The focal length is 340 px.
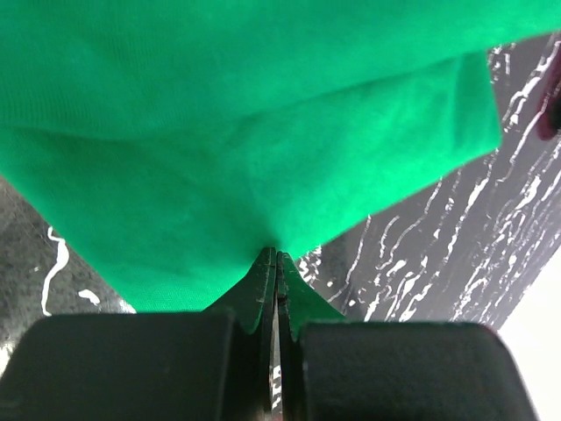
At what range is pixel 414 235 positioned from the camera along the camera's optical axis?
297 mm

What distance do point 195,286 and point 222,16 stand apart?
0.106m

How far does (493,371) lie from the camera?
0.100ft

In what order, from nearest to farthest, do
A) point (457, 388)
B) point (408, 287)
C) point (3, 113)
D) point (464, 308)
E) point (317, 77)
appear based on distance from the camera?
point (457, 388), point (3, 113), point (317, 77), point (408, 287), point (464, 308)

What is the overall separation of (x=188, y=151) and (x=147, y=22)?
53mm

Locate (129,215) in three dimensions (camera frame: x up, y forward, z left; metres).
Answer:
(-0.001, 0.120, 0.054)

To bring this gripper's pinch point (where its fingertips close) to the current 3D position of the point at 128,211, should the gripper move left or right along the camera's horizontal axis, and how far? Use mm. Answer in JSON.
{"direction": "left", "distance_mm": 52}

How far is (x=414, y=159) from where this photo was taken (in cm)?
14.7

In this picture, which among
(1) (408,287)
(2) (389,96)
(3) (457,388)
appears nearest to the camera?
(3) (457,388)

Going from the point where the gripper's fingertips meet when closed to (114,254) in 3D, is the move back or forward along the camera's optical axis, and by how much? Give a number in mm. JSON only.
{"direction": "back", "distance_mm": 25}

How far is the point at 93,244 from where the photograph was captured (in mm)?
119

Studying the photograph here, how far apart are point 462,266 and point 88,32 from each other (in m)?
0.420

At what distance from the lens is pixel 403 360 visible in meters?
0.031

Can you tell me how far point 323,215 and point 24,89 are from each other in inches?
4.38

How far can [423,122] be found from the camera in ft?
0.455

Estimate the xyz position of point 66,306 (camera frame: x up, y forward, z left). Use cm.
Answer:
(-4.4, 15.9, 10.2)

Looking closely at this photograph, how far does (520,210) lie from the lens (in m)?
0.398

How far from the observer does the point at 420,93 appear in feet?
0.430

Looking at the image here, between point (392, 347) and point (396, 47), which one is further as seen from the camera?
point (396, 47)

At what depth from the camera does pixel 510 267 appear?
0.499m

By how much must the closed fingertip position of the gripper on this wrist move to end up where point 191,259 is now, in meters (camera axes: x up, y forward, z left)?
(0.001, -0.010, 0.035)

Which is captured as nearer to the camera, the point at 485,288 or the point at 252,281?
the point at 252,281

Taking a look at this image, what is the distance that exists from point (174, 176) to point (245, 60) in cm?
5.5

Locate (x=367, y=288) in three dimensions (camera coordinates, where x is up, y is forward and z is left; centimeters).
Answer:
(-6.6, 30.3, -7.6)

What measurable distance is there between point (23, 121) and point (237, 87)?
0.151 ft

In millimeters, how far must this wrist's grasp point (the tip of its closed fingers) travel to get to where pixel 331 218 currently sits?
30
